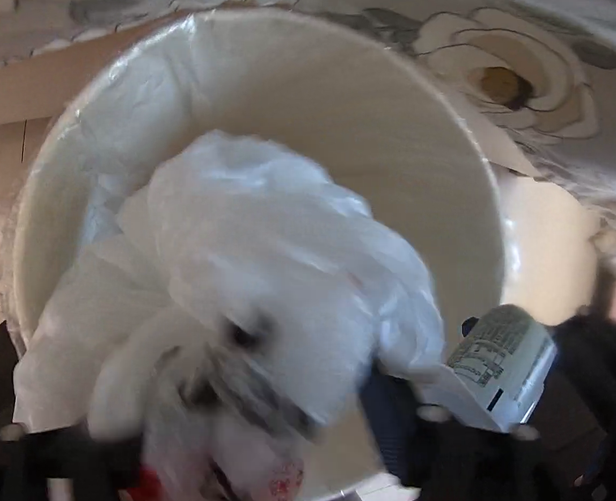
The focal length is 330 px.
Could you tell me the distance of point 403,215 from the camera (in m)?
0.24

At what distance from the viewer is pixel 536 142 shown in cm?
13.6

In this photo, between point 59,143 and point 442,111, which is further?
point 442,111

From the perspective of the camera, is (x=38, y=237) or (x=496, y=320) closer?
(x=38, y=237)

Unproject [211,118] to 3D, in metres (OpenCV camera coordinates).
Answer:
(-0.065, -0.092, 0.207)

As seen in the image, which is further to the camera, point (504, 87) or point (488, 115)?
point (488, 115)

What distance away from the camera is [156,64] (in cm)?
10.7

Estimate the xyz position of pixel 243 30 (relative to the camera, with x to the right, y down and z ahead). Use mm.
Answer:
(-24, -91, 111)

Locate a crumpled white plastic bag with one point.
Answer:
(269, 261)

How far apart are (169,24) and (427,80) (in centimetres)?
11.3

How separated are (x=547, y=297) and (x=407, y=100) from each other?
2.831 feet

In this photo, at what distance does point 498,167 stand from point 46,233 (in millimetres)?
705

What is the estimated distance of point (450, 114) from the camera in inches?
5.53

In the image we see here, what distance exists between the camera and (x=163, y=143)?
0.643 feet

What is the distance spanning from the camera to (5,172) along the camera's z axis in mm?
282

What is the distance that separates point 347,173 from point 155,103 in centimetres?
16.9

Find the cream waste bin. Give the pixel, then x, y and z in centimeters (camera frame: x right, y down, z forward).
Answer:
(411,145), at (6.3, -6.3, 18.2)

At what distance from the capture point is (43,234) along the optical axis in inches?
3.85

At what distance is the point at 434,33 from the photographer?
0.10m
